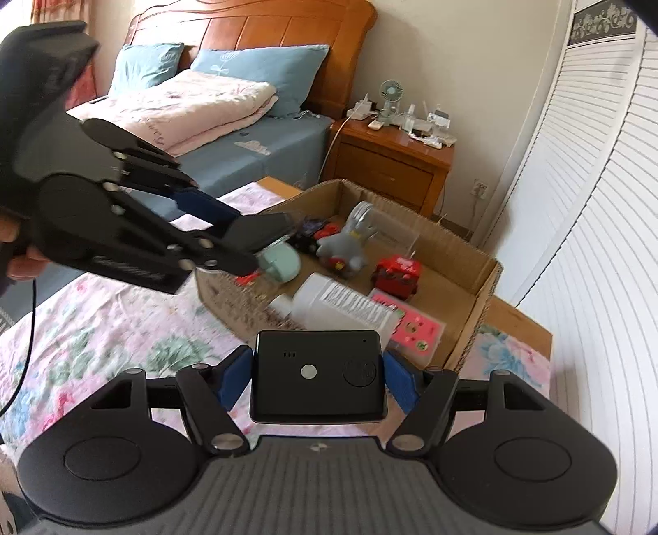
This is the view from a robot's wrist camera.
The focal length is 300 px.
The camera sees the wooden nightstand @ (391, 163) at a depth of 42 in.
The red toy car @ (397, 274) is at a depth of 13 in.
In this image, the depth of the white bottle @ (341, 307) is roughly 9 in.
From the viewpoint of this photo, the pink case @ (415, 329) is 12 in away.
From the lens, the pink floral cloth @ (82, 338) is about 10 in away.
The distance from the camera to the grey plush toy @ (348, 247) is 13 in.
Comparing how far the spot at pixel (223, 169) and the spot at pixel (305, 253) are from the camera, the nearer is the spot at pixel (305, 253).
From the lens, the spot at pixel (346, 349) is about 5 in away.
